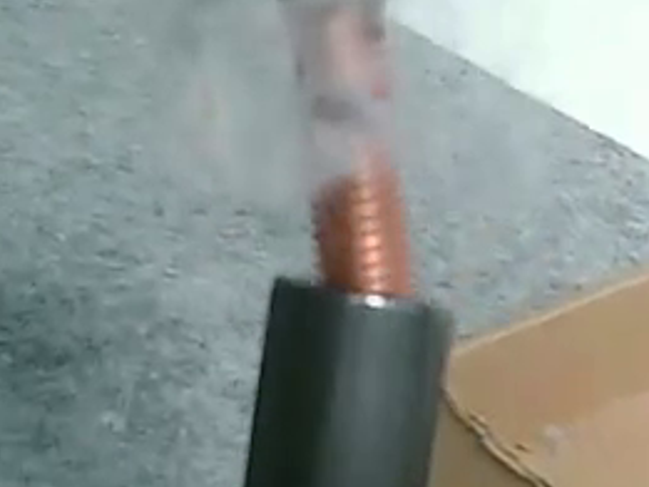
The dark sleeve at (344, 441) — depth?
I'd estimate 11.1 centimeters.

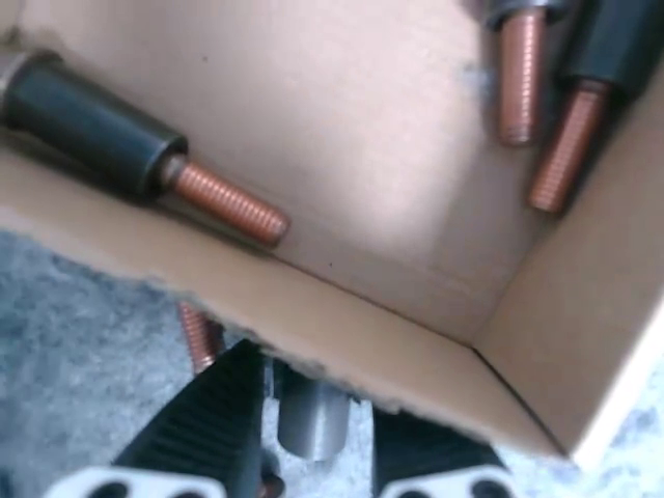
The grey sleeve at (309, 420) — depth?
I'd estimate 13.0 centimeters.

